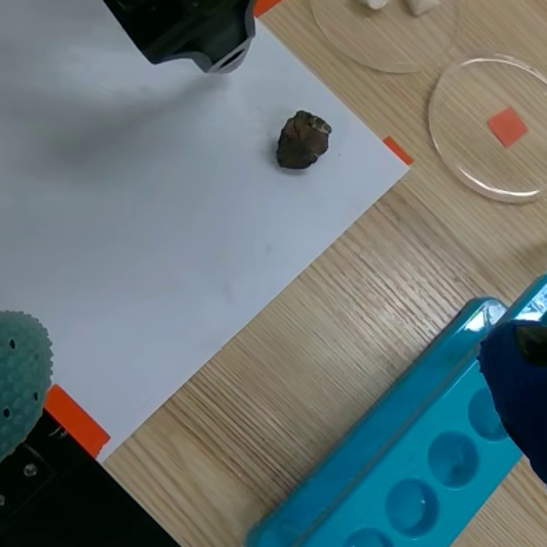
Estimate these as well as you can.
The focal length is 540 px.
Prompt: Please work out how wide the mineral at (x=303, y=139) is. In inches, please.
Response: 0.9in.

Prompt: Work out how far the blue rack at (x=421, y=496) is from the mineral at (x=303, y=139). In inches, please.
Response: 6.8in.

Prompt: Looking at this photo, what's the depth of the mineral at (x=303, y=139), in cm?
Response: 26.4cm.

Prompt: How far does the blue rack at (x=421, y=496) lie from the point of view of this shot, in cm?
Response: 21.2cm.

